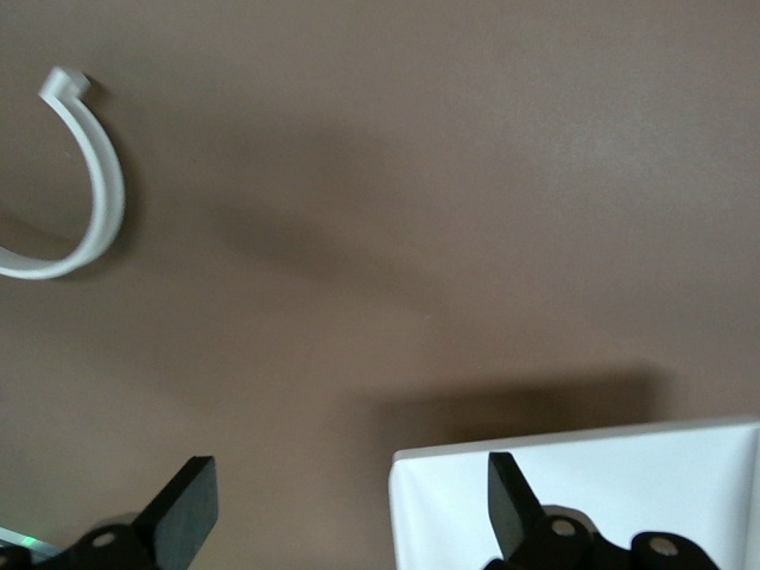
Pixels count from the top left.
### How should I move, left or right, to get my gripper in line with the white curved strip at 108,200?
Left.

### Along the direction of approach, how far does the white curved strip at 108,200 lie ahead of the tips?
7.5 inches.

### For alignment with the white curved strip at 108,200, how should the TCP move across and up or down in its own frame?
7.8 inches to the left; 4.5 inches up.

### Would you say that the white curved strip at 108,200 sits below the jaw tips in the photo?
No.

